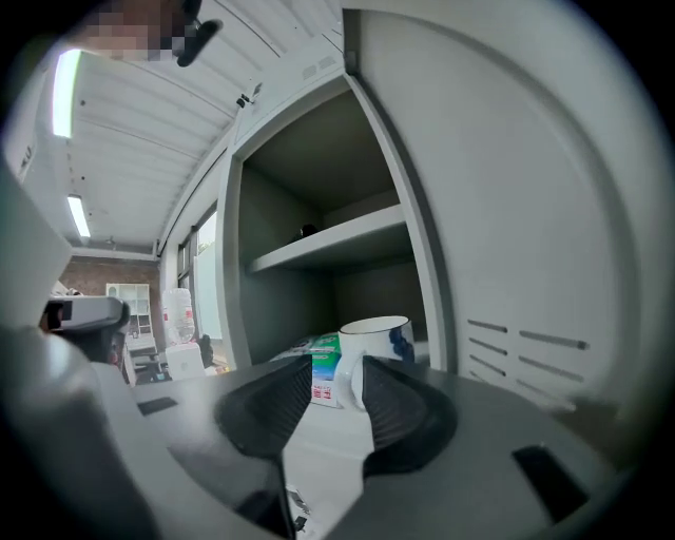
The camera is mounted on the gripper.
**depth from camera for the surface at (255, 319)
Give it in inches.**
Estimated at 10.0 in.

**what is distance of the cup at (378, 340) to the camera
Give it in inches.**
5.1 in from the camera.

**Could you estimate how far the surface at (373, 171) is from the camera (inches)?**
Its depth is about 15.1 in.

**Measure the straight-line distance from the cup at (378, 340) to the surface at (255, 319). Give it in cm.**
Estimated: 21.8 cm.

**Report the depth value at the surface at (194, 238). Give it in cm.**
That's 211.3 cm.

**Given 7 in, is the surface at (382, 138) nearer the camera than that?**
yep

